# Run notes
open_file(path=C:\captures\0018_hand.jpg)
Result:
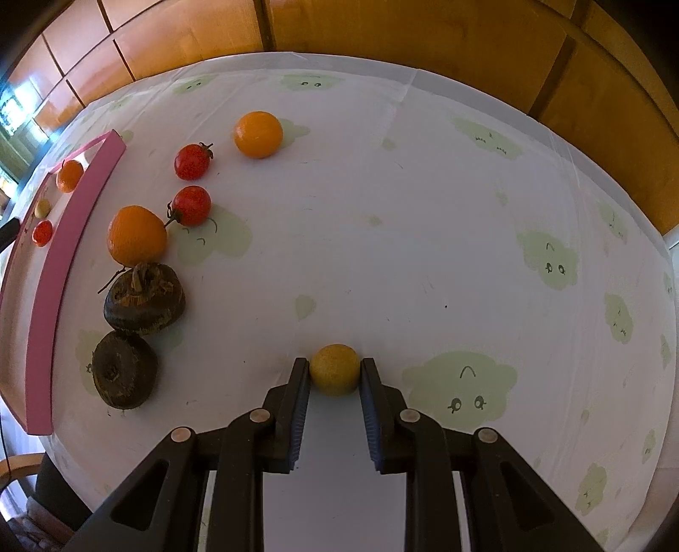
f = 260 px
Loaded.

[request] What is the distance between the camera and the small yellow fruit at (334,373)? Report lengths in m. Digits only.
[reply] 0.108
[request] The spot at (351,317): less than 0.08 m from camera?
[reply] no
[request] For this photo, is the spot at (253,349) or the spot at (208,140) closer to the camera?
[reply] spot at (253,349)
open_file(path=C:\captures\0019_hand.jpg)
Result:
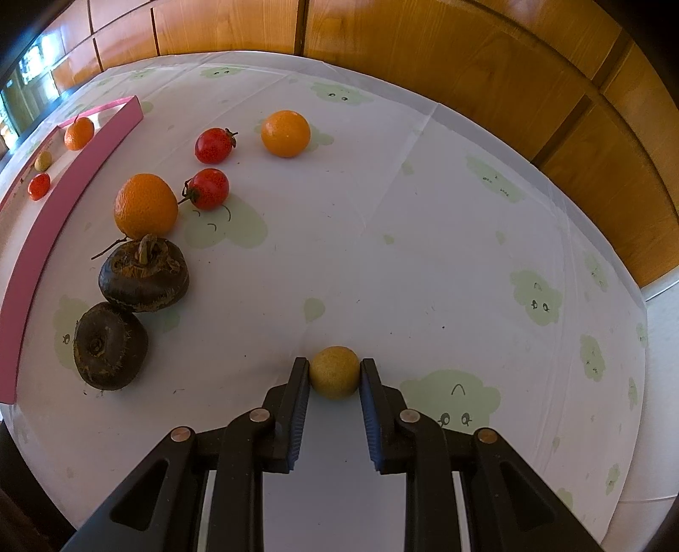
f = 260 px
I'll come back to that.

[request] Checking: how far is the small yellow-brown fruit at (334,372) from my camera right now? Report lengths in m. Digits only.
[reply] 0.107
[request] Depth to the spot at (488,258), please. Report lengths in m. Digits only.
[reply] 0.163
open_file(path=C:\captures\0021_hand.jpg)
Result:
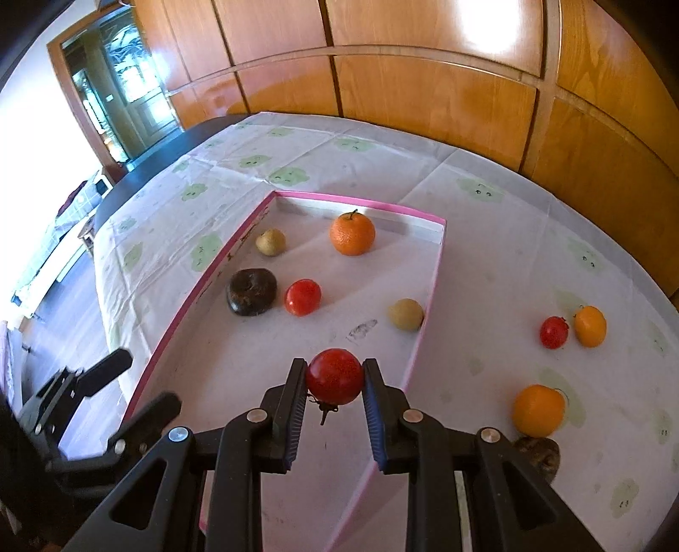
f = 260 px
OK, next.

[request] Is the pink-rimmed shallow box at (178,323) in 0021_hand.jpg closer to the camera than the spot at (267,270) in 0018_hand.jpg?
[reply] no
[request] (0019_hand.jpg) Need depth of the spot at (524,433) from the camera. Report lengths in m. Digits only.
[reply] 0.122
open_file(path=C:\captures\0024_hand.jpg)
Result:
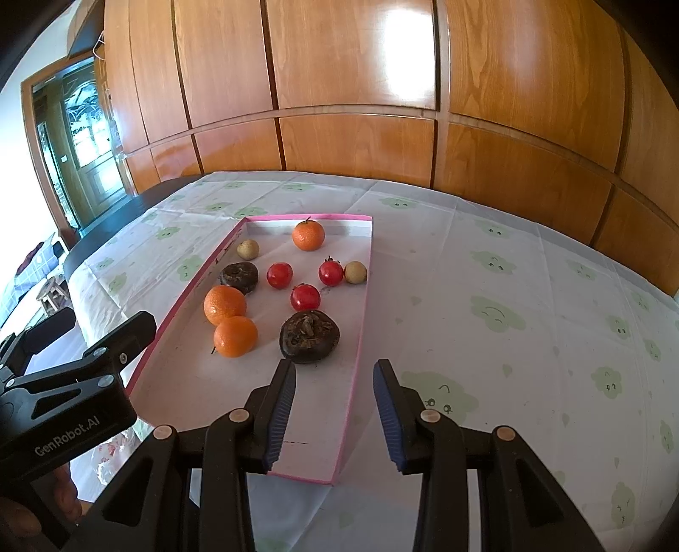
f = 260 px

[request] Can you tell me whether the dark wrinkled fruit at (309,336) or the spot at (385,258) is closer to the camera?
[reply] dark wrinkled fruit at (309,336)
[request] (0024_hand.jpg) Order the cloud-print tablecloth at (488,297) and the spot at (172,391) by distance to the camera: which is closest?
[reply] spot at (172,391)
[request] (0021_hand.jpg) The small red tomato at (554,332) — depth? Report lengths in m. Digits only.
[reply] 0.157
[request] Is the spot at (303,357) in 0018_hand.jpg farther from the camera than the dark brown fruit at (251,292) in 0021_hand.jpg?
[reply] no
